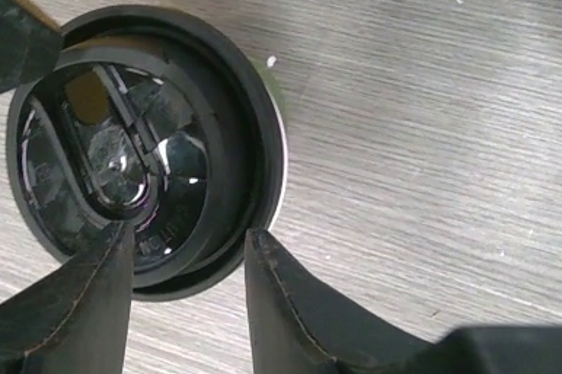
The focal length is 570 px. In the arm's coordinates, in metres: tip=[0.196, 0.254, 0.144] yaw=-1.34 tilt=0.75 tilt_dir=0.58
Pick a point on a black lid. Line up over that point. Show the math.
Black lid: at (152, 130)
Where the gripper would land: (192, 240)
Error right in the image ≈ -0.012 m
Error up in the image ≈ 0.029 m
Image right, in the arm's axes = (cos(yaw), sin(yaw)) = (cos(-1.34), sin(-1.34)) = (0.229, -0.973)
Image up, in the arm's axes = (-sin(yaw), cos(yaw)) = (0.973, 0.229)
Move = error right × image right + error up × image up = -0.012 × (0.229, -0.973) + 0.029 × (0.973, 0.229) = (0.025, 0.018) m
Target = tip + move = (0.196, 0.254) + (0.025, 0.018) = (0.221, 0.272) m
Distance to move = √(0.025² + 0.018²) = 0.031 m
Lined up already (within 0.02 m)? 0.031 ≥ 0.02, so no
